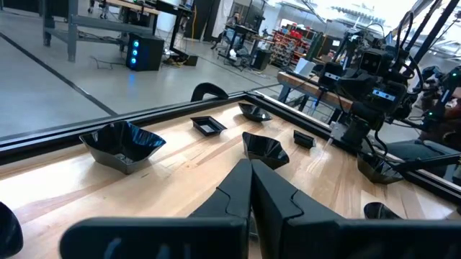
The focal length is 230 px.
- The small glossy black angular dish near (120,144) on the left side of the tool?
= yes
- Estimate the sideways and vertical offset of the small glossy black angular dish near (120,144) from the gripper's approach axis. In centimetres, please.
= left: 18.1, down: 8.4
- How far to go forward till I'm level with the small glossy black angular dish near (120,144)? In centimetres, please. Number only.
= 23.0
